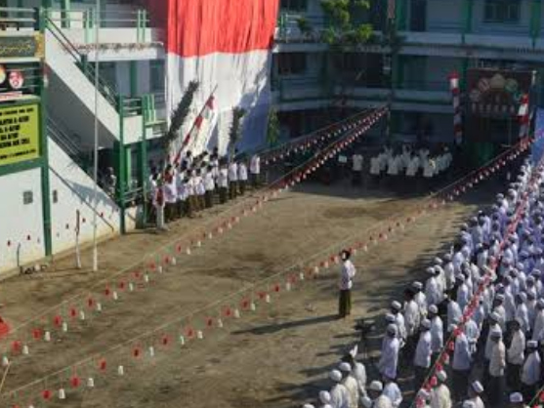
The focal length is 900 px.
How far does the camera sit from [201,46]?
26555 millimetres

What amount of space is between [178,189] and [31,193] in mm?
4878

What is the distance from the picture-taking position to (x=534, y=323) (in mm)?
13956

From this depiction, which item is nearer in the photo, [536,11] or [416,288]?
[416,288]

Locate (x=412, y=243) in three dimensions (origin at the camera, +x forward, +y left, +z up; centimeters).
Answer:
(2171, -342, -96)

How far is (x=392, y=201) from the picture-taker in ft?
86.6

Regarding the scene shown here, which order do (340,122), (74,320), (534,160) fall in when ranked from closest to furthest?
(74,320), (534,160), (340,122)

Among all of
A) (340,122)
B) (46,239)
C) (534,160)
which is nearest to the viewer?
(46,239)

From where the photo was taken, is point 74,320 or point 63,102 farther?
point 63,102

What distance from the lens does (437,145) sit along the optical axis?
31226mm

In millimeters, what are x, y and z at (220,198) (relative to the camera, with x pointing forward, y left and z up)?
(25530, 1446, 149)

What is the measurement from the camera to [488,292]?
14.8 m

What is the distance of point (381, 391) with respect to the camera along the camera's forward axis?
11260 millimetres

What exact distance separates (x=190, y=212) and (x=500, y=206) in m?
8.20

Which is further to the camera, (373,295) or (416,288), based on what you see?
(373,295)

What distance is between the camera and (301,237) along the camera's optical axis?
2220cm

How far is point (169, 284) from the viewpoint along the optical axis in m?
18.4

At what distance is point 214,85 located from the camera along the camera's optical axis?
27440 mm

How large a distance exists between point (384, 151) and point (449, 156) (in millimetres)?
2121

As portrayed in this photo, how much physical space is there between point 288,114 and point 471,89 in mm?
7743

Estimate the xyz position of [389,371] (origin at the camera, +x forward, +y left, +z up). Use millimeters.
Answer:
(12983, -1705, -2438)

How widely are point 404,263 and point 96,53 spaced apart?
8.07 metres

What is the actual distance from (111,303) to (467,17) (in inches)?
792
